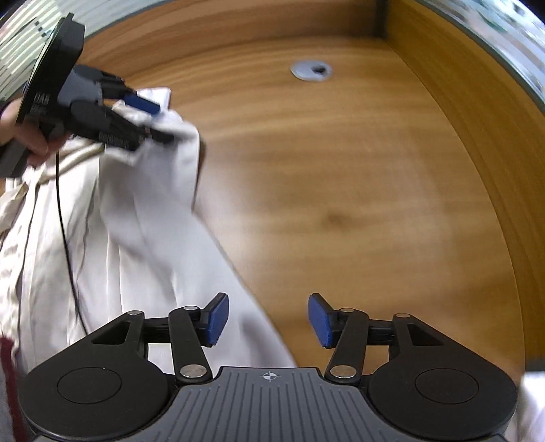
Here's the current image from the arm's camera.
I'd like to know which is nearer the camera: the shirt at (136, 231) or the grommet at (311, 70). The shirt sits closer.
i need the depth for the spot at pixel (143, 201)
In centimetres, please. Around 23 centimetres.
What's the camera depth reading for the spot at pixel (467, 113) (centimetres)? That's 21 centimetres.
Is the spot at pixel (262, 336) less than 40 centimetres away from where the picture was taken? Yes.
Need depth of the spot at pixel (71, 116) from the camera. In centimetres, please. It's about 14 centimetres away.
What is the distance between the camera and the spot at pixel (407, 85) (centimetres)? Depth: 28 centimetres.
